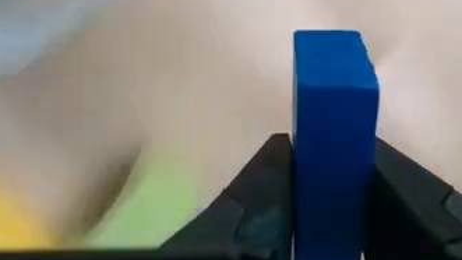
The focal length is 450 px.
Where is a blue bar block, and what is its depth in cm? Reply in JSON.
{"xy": [337, 84], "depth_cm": 7.4}
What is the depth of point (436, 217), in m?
0.066
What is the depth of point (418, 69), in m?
0.266
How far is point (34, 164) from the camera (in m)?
0.199
